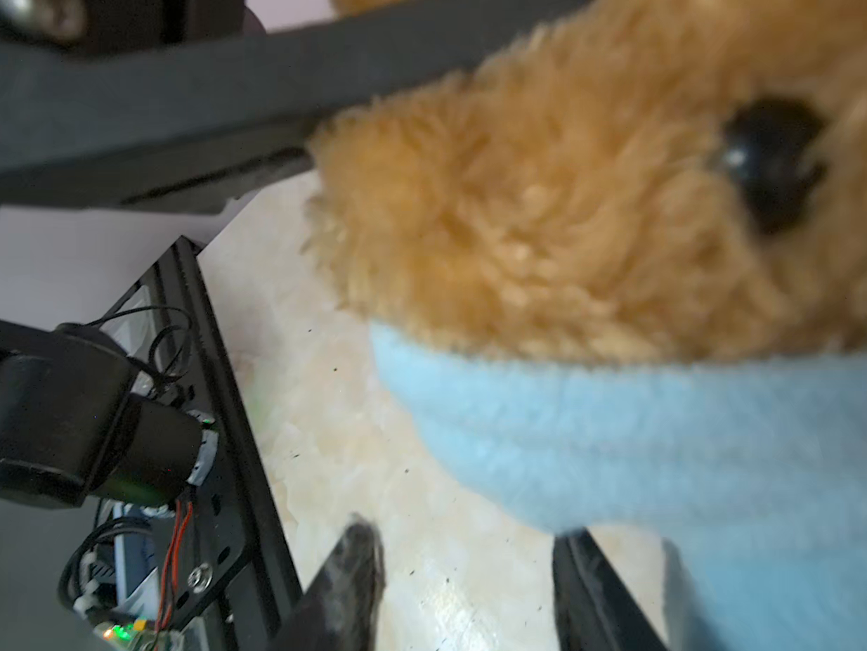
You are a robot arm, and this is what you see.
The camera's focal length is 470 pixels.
To sit at the horizontal centre of the frame, the teddy bear should move left.
The answer for where the teddy bear is vertically in the image relative to the eye is down.
Compared with the eye, the jaws are further to the left in the image.
